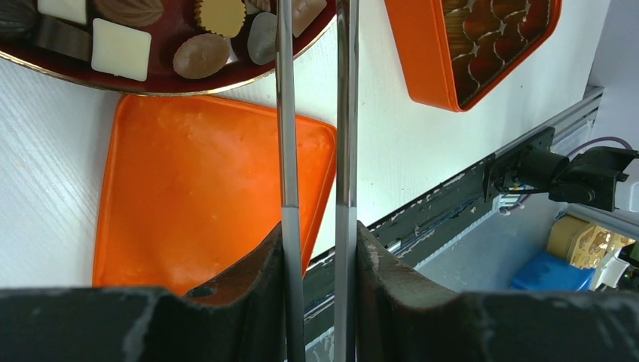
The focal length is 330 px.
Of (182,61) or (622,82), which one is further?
(622,82)

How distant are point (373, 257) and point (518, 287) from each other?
0.831m

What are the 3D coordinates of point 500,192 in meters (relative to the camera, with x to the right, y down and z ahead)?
(0.298, 0.018, 0.548)

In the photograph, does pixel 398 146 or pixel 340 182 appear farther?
pixel 398 146

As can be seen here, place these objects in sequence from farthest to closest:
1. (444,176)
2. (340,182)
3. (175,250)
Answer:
(444,176), (175,250), (340,182)

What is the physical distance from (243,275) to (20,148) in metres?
0.193

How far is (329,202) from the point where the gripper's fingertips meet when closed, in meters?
0.196

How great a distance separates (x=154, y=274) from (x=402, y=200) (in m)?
0.288

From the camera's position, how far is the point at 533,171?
0.519 meters

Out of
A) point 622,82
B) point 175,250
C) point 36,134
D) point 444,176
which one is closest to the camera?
point 36,134

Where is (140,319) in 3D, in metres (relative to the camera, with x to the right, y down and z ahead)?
(-0.018, 0.014, 0.032)

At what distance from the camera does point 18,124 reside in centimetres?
18.3

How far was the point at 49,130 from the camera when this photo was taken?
0.630 ft

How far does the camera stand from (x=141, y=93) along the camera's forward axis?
0.189 m

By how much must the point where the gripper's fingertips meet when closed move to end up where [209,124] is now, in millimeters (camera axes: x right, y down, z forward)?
(-83, -61, 91)

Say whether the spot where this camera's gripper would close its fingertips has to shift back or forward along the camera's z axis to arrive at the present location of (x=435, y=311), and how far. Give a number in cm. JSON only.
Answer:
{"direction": "back", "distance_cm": 10.9}

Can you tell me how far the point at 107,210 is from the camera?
0.732 feet

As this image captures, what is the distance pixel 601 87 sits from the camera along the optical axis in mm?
676

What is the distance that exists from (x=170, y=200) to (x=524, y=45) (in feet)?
1.285

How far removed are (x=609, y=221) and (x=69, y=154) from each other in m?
0.998

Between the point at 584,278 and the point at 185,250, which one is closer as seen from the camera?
the point at 185,250

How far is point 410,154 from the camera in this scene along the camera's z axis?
392 mm

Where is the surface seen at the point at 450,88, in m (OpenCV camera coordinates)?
(0.118, -0.087, 0.303)

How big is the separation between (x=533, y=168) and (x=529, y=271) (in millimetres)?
391

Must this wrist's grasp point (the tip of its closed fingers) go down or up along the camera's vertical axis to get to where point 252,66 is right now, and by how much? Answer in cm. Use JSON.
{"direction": "up", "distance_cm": 9.9}

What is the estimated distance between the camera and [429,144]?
1.331 feet

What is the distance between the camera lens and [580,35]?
530 millimetres
